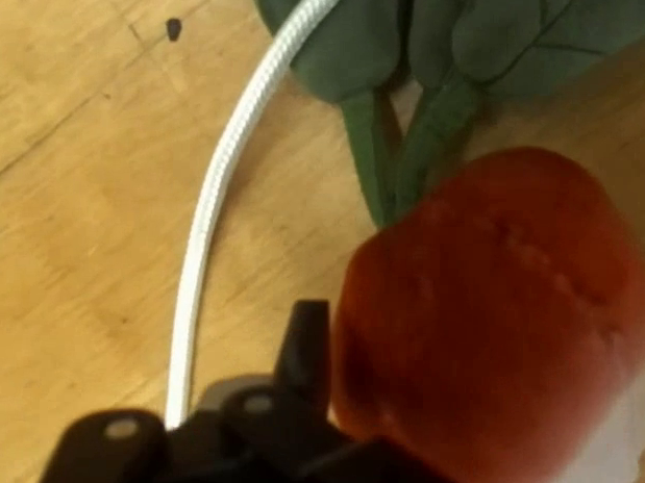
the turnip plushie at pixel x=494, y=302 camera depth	0.141 metres
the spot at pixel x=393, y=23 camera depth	0.185 metres
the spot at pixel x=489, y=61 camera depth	0.168 metres
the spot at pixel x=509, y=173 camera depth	0.155 metres
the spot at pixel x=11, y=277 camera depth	0.248 metres
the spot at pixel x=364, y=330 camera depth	0.155 metres
